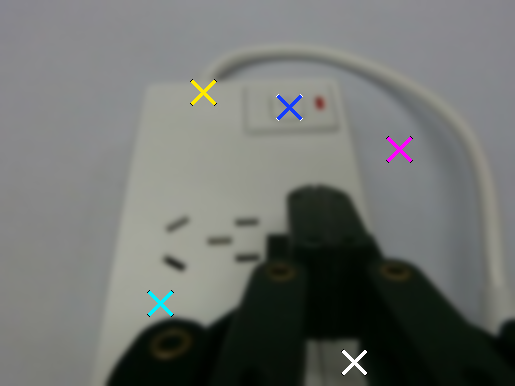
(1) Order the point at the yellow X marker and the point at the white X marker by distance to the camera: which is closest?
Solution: point at the white X marker
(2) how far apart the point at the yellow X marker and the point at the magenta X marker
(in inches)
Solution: 3.8
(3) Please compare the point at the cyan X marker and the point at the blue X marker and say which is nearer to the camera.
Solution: point at the cyan X marker
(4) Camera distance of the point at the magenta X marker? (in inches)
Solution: 6.6
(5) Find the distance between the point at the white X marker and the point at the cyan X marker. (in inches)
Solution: 2.4
